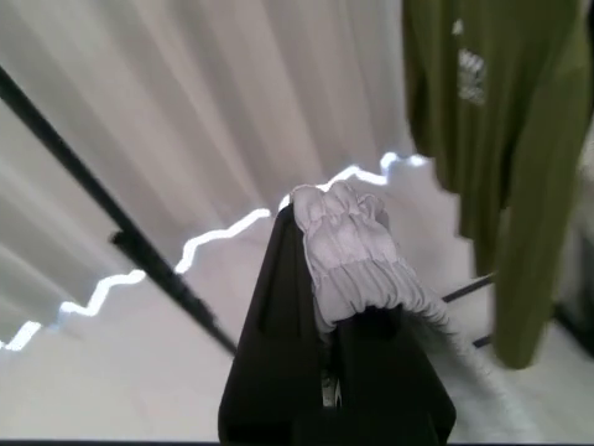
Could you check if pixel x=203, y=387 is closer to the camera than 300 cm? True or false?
true
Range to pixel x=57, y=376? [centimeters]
133.5
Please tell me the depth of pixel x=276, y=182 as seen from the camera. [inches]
57.7
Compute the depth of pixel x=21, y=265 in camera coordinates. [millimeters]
1308
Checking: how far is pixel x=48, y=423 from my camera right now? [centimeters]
122.6
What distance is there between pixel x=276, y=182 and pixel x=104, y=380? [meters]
0.888
